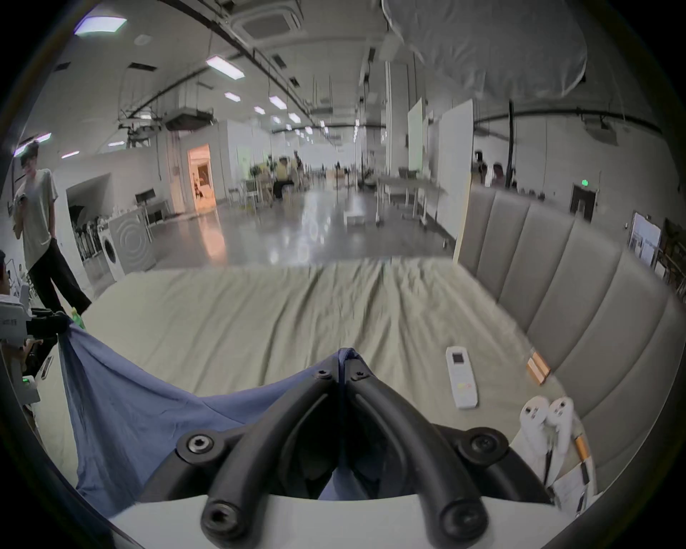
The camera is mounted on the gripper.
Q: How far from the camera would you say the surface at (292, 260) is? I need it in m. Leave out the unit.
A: 2.17
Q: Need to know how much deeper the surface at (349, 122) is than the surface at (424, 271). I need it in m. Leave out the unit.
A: 5.00
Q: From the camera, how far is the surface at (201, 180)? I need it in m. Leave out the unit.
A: 5.63
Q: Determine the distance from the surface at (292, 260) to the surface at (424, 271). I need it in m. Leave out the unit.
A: 1.66
